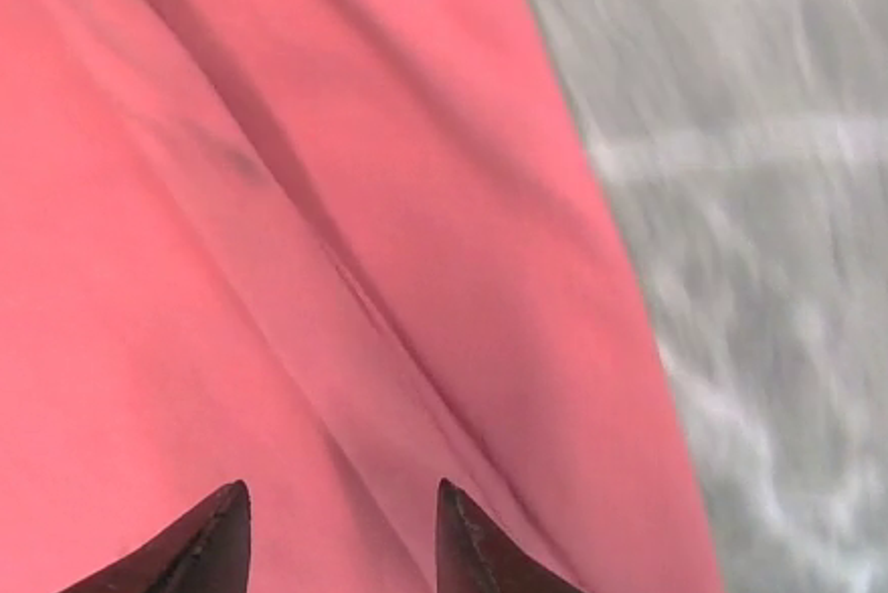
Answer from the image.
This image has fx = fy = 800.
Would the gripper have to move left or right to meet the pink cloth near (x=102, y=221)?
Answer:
Left, judging by the image.
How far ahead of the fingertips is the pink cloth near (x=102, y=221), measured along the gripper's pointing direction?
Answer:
Estimated 1.9in.
